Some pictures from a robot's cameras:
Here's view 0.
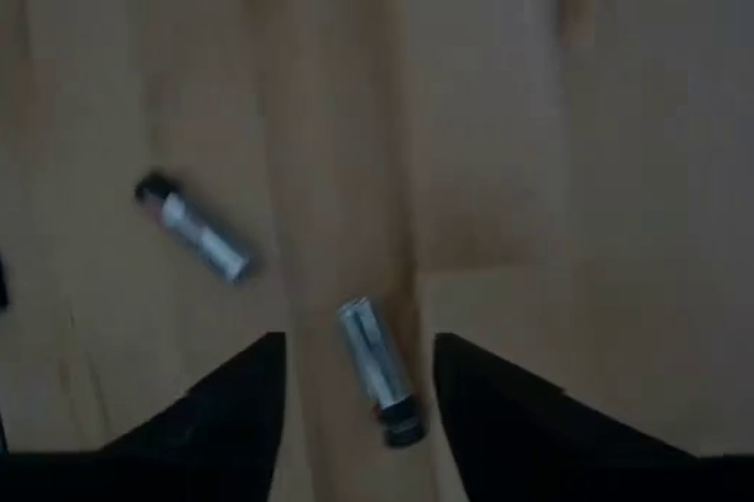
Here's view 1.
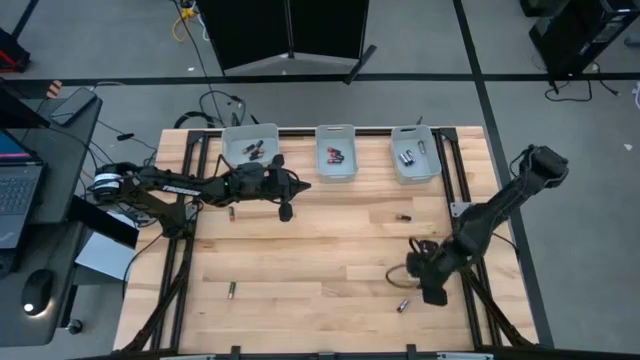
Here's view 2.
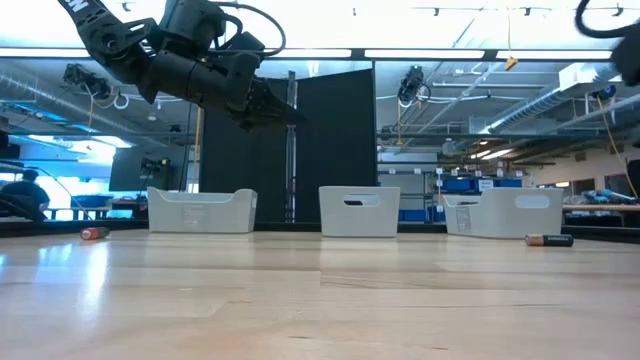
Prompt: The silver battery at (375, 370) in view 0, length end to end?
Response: I'd guess 5 centimeters.

